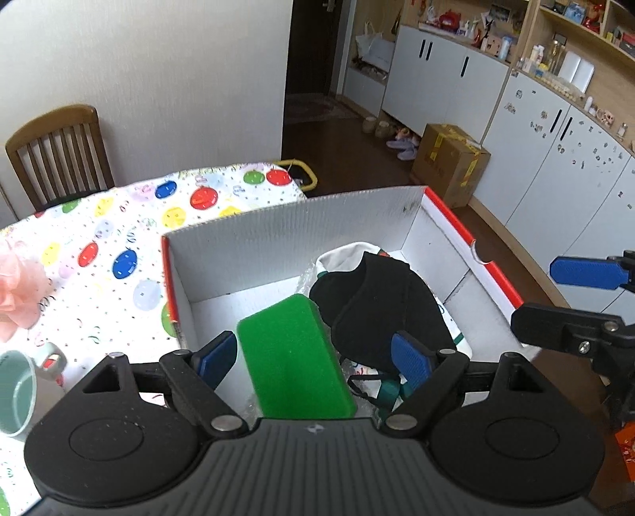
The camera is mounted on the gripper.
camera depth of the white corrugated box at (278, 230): 268 millimeters
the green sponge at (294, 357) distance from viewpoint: 210 millimeters
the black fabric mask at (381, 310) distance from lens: 250 millimeters
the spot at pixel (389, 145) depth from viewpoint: 2006 millimeters
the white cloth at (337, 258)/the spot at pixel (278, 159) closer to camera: The white cloth at (337, 258)
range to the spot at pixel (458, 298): 285 millimeters
